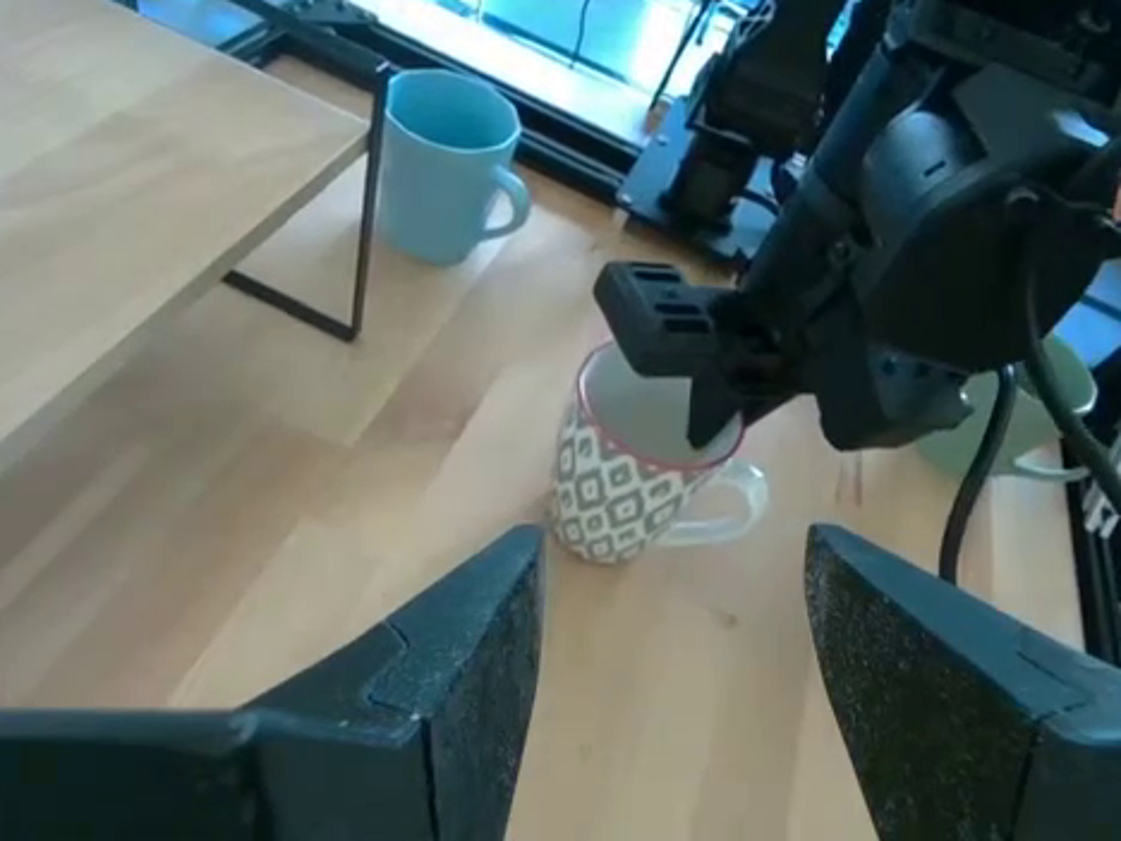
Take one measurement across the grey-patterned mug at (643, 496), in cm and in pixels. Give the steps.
True size ≈ 9.1 cm
Endpoints: (611, 561), (686, 411)
Size in pixels = √((686 − 611)² + (561 − 411)²) = 168 px
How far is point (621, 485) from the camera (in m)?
0.369
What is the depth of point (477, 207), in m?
0.507
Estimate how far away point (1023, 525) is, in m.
0.565
